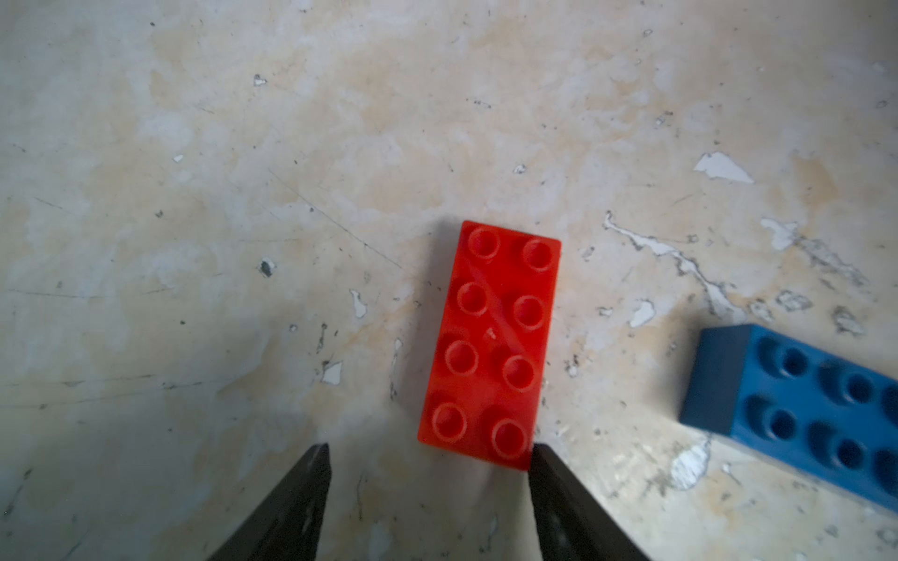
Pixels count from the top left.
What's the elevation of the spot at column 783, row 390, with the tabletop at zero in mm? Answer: 20 millimetres
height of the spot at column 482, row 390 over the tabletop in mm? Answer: 17 millimetres
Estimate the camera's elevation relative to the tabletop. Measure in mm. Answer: 113 millimetres
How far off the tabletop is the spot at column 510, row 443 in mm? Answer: 17 millimetres
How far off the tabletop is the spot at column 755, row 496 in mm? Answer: 0 millimetres
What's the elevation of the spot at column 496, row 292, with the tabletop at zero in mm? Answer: 18 millimetres
